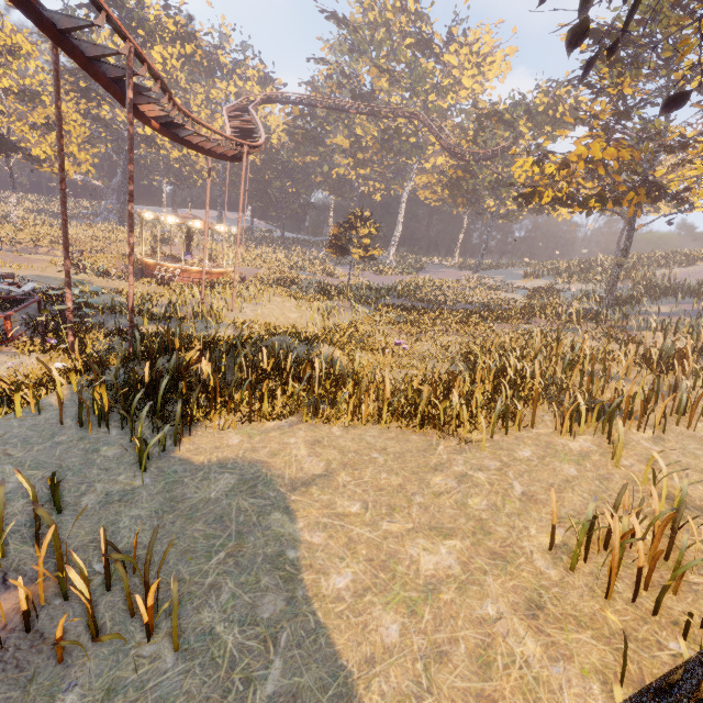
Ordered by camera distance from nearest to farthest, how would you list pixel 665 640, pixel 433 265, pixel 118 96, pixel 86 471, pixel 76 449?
pixel 665 640, pixel 86 471, pixel 76 449, pixel 118 96, pixel 433 265

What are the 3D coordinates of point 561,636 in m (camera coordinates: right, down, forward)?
(2.47, 3.35, 4.12)

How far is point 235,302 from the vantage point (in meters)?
23.4

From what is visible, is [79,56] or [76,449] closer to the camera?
[76,449]

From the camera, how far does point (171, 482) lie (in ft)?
21.0

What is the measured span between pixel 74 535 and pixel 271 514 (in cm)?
282

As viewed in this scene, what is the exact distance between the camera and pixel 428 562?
5098mm

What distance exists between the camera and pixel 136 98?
39.9 ft

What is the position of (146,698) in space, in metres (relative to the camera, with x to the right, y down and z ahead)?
(-2.04, 3.45, 3.49)

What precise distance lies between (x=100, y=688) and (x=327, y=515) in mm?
3297

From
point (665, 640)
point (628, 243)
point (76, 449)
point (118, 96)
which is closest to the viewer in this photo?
point (665, 640)

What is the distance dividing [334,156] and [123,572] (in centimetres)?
6521

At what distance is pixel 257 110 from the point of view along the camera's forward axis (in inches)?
2778

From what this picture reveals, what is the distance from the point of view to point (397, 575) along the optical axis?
491 centimetres

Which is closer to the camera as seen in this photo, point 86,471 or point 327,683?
point 327,683

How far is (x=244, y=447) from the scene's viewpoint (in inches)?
304

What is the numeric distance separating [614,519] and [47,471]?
28.8 ft

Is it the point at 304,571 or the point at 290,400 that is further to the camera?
the point at 290,400

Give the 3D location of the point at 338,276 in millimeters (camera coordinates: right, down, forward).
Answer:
(-1540, -9171, 42844)

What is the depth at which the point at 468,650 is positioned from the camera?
3.98 metres

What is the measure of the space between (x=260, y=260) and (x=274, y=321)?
23490mm

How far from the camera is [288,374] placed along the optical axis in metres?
10.8

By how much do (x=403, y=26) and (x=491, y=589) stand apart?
74.9m
